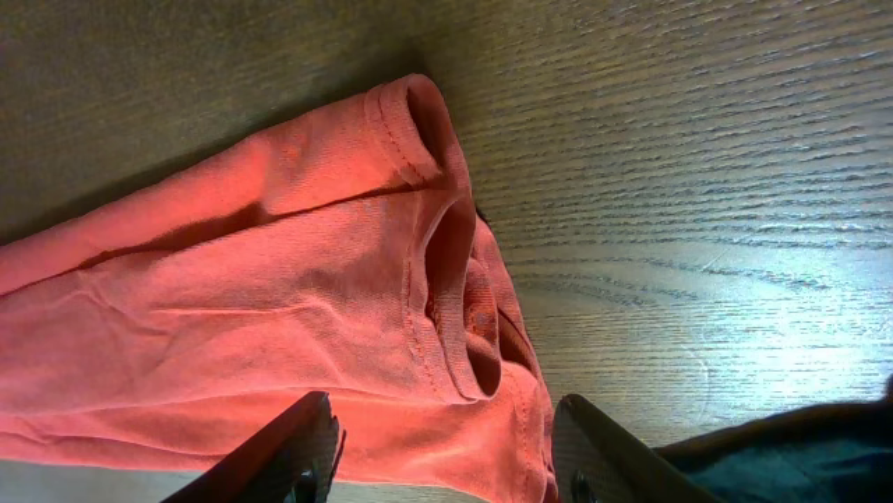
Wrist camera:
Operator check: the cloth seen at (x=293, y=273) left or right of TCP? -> The cloth seen at (x=293, y=273)? left.
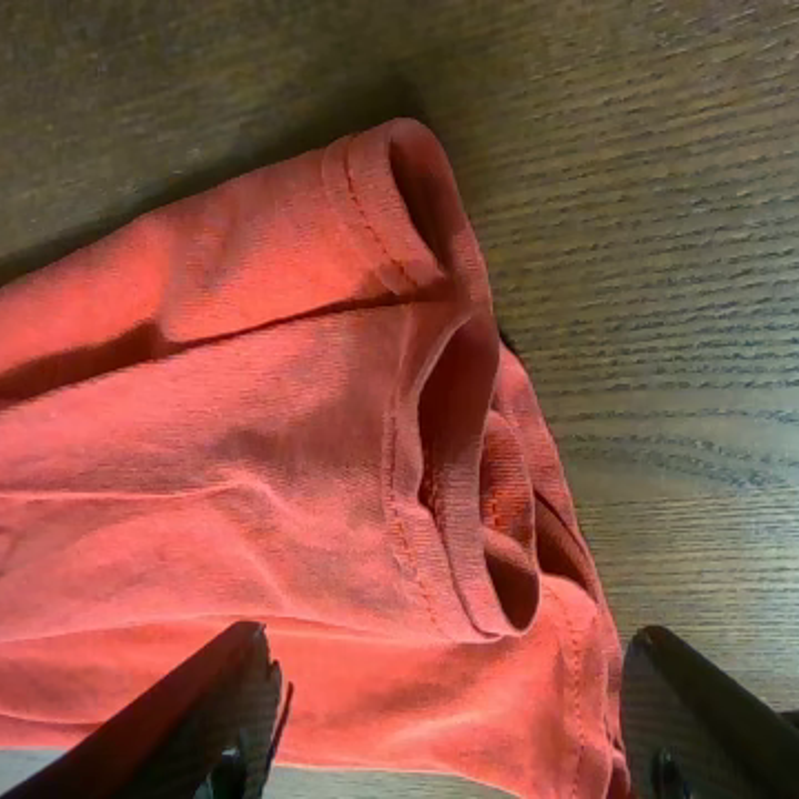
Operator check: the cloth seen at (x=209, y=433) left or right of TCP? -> The cloth seen at (x=209, y=433)? left.
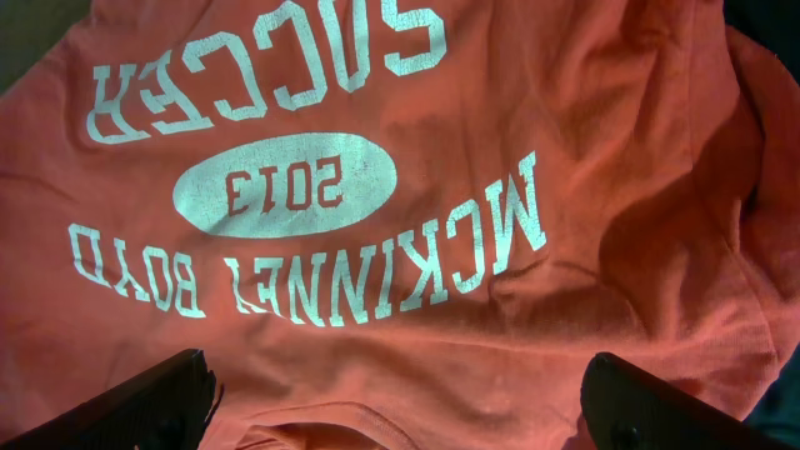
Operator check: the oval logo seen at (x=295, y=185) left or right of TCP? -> The oval logo seen at (x=295, y=185)? left.
